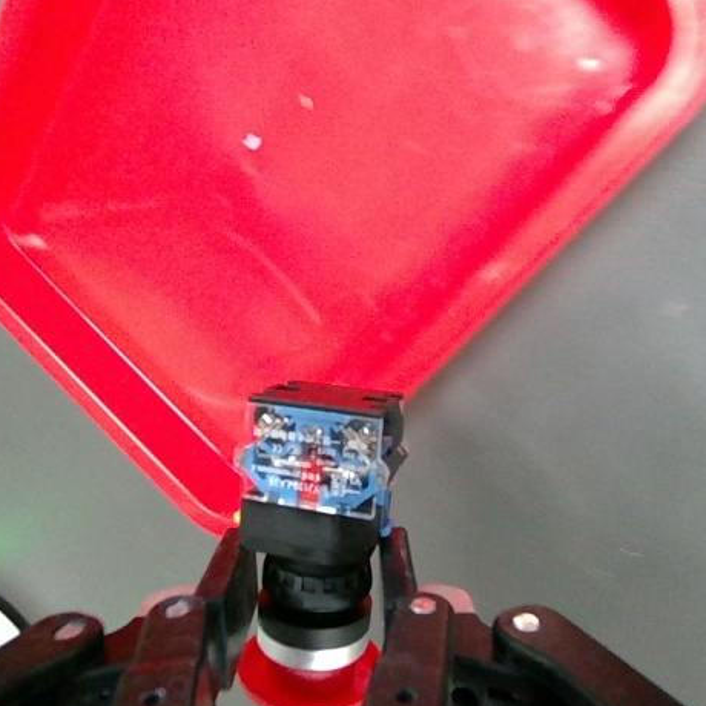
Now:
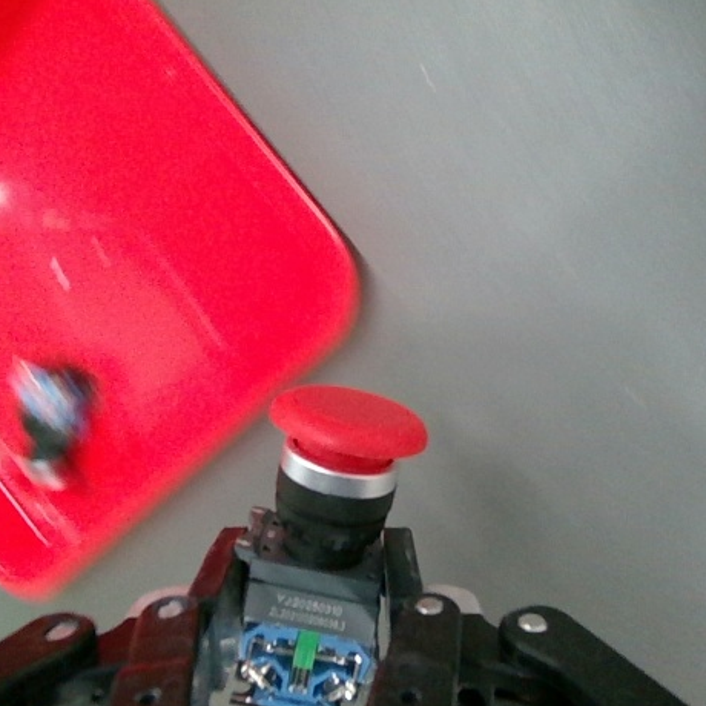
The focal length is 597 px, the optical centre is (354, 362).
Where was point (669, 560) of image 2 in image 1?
out of view
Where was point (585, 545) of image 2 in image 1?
out of view
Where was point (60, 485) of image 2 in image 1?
hidden
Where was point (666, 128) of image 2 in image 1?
out of view
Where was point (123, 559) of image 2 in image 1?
hidden
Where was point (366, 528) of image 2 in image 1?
moved
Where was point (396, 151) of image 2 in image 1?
out of view
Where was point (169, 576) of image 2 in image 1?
[427, 504]
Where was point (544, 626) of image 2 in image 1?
on the gripper
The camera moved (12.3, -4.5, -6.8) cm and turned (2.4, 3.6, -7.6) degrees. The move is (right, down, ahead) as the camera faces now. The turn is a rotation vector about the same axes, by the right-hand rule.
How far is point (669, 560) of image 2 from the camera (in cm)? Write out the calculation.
Same point in image 1: out of view, so can't triangulate
Depth by eye ≈ 26.9 cm
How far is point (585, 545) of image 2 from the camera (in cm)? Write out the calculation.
Same point in image 1: out of view, so can't triangulate
Depth by eye ≈ 28.1 cm
